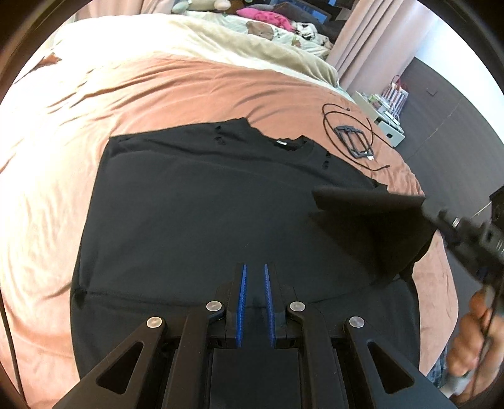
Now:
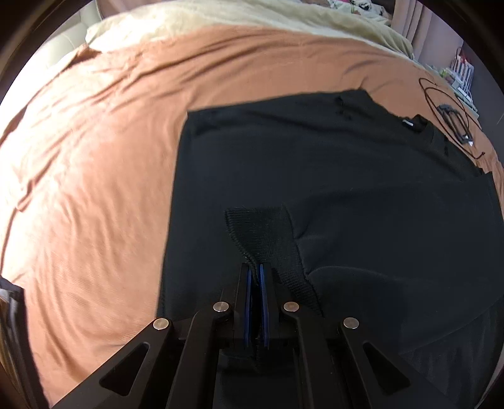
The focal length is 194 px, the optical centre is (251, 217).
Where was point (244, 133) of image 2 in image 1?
[142, 155]
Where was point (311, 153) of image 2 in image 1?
[181, 169]
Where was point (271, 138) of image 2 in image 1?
[157, 159]
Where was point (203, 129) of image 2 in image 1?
[117, 151]
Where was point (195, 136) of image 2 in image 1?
[111, 155]
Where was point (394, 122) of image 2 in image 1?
[267, 143]
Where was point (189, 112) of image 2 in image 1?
[110, 136]
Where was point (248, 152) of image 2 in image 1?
[140, 169]
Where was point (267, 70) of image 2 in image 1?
[175, 102]
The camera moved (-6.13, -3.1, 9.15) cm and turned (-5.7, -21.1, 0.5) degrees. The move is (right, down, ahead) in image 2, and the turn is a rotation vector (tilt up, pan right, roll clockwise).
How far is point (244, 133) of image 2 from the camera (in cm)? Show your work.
In image 1: (142, 155)
Lens distortion: too large to triangulate
Depth ≈ 19.1 cm
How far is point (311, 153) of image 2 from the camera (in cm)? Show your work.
In image 1: (181, 169)
Lens distortion: too large to triangulate
Depth ≈ 17.8 cm
